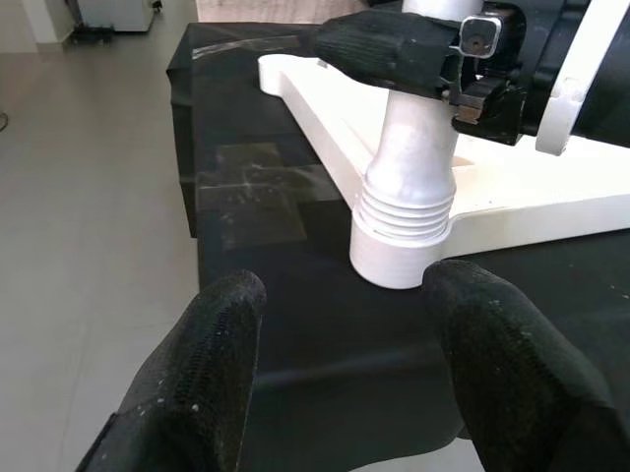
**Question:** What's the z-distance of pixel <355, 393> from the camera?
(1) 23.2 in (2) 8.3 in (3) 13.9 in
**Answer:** (2) 8.3 in

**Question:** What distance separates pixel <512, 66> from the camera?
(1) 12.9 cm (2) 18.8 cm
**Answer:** (1) 12.9 cm

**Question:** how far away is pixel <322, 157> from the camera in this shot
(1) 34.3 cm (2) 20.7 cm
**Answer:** (1) 34.3 cm

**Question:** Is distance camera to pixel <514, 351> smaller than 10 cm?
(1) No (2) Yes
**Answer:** (2) Yes

